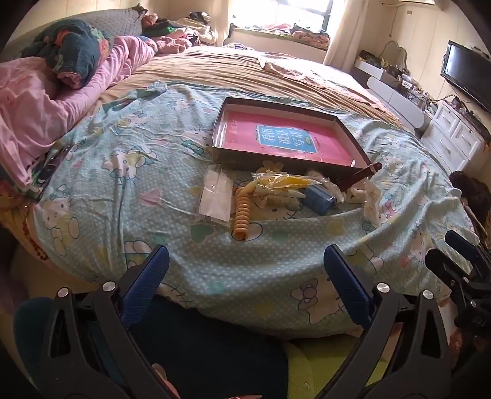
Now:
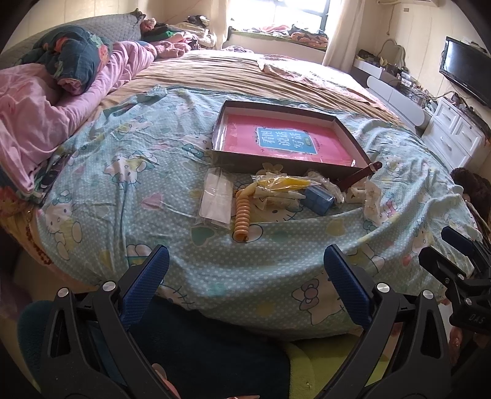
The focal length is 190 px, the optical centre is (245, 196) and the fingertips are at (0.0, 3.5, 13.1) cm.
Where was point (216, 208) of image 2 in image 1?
[216, 205]
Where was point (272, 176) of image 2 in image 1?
[272, 174]
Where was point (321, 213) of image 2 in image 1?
[321, 213]
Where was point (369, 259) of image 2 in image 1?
[368, 259]
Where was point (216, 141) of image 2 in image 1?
[216, 138]
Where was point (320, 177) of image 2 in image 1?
[320, 176]
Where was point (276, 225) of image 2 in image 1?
[276, 224]
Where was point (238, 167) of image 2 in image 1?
[238, 164]
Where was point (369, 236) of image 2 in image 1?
[369, 236]
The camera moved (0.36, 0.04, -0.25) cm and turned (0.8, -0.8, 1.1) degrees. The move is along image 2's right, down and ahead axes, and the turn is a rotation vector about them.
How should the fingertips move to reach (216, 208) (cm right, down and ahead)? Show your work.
Same point in image 1: (216, 205)
Lens distortion: small
Corrected for the turn = (216, 205) rotated by (-0.8, 0.8, -1.1) degrees = (219, 208)
Disparity in x = 219 - 216 = 3 px, too small to triangulate
Depth by eye ≈ 23.2 cm
Right of the camera = (x - centre x) × depth / focal length = (216 - 245) × 23.2 / 190 = -3.5 cm
Down from the camera = (y - centre y) × depth / focal length = (208 - 196) × 23.2 / 190 = 1.5 cm
From the fingertips = (right, down, depth) - fingertips = (-3.5, 1.5, 23.2) - (0.0, 3.5, 13.1) = (-3.5, -2.0, 10.1) cm
If I closed now, would that point be between the fingertips? no
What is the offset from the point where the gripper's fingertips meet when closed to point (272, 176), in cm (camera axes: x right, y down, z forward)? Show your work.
Same point in image 1: (272, 174)
Lens distortion: small
Corrected for the turn = (272, 174) rotated by (-0.8, 0.8, -1.1) degrees = (274, 176)
Disparity in x = 274 - 272 = 2 px, too small to triangulate
Depth by eye ≈ 26.0 cm
Right of the camera = (x - centre x) × depth / focal length = (272 - 245) × 26.0 / 190 = 3.7 cm
Down from the camera = (y - centre y) × depth / focal length = (176 - 196) × 26.0 / 190 = -2.7 cm
From the fingertips = (right, down, depth) - fingertips = (3.7, -2.7, 26.0) - (0.0, 3.5, 13.1) = (3.7, -6.2, 12.9) cm
If I closed now, would that point be between the fingertips? no
